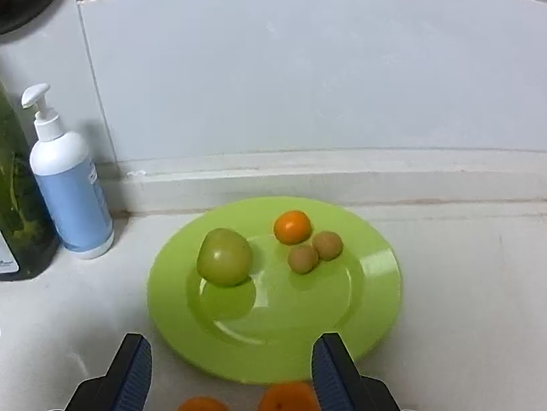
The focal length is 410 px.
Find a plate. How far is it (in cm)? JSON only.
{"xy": [256, 332], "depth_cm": 32.6}
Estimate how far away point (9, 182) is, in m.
0.351
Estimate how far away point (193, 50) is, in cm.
36.8
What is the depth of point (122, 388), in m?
0.093
